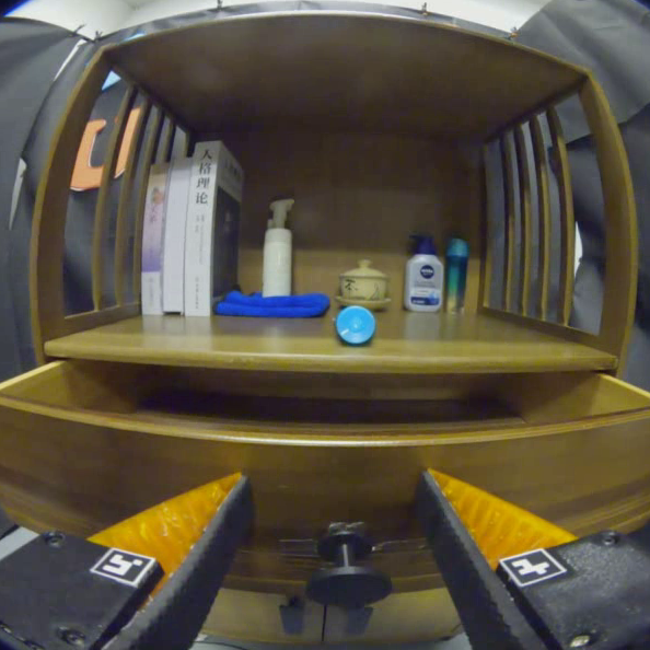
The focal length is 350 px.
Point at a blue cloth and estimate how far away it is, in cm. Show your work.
Location: (302, 305)
Opposite edges: (219, 303), (328, 306)
Size in the image = √((328 - 219)² + (306 - 303)²) = 109 px
True size ≈ 14.6 cm
Distance = focal length × true size / size in the image = 350 × 14.6 / 109 = 46.9 cm
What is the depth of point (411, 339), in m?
0.331
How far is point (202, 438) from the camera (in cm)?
13.7
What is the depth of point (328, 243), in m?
0.579
